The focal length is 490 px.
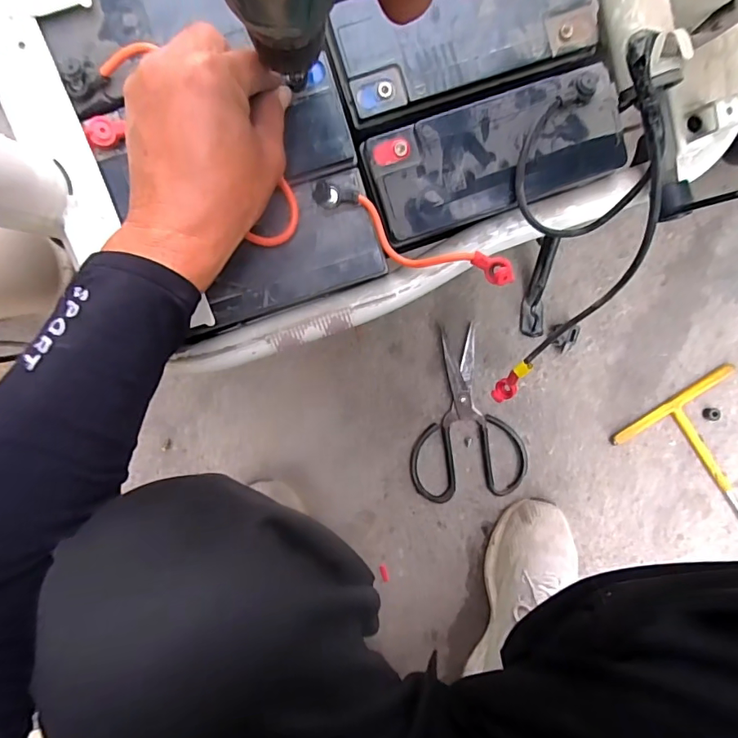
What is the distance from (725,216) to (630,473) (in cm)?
35.3

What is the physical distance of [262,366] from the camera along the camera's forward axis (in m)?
0.599

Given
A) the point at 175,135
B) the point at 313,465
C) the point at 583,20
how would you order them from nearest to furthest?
the point at 175,135 → the point at 583,20 → the point at 313,465

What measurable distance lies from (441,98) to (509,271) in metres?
0.129

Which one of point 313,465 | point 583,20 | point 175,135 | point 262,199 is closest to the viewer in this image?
point 175,135

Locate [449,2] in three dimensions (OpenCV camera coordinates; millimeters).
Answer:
(53, -241, 320)

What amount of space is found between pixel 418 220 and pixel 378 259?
0.129ft

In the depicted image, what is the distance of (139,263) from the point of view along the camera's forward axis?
0.780 ft

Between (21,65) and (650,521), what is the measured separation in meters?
0.750

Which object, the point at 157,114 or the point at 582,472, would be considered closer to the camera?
the point at 157,114

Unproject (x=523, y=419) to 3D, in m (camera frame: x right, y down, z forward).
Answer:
(0.196, 0.064, 0.617)

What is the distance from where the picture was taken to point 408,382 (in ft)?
2.015

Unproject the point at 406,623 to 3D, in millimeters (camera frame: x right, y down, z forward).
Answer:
(46, 314, 601)

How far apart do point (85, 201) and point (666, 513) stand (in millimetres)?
695

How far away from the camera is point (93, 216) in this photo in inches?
12.70

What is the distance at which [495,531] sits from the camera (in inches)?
23.42

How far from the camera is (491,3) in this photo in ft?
1.055

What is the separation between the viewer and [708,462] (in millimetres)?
611

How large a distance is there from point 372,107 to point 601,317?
43.0 cm

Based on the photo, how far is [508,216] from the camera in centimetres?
36.8

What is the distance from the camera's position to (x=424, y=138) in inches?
13.03

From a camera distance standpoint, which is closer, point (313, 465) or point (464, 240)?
point (464, 240)

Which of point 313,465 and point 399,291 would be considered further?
point 313,465
